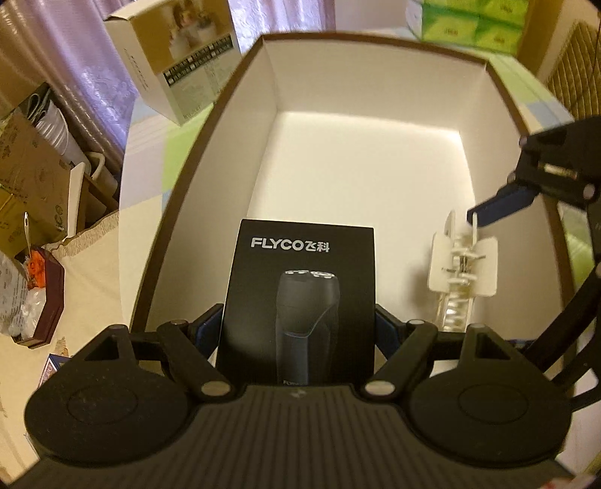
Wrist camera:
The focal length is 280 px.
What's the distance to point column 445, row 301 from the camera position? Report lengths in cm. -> 15 cm
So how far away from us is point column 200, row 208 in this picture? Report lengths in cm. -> 18 cm
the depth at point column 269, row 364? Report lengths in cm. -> 12 cm
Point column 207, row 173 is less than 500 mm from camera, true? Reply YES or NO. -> YES
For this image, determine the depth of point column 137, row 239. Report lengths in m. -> 0.28 m
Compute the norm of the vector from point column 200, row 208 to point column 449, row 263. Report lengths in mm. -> 164 mm
